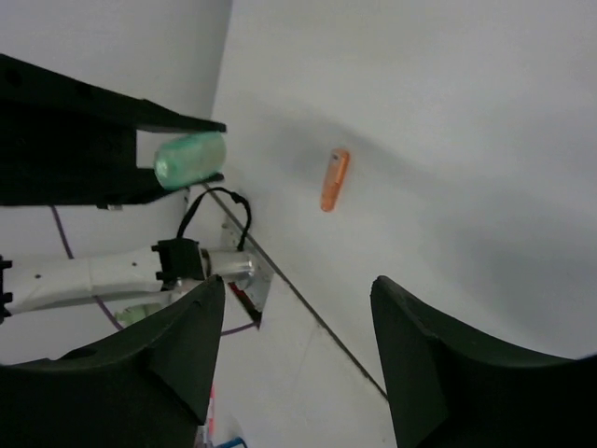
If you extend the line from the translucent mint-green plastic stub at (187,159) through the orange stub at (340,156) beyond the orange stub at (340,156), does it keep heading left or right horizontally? right
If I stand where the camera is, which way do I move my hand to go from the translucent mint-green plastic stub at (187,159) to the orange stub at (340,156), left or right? right
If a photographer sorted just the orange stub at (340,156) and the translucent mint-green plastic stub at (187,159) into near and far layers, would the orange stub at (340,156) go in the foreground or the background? the background
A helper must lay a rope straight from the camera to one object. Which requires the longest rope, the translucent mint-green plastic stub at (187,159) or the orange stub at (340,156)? the orange stub
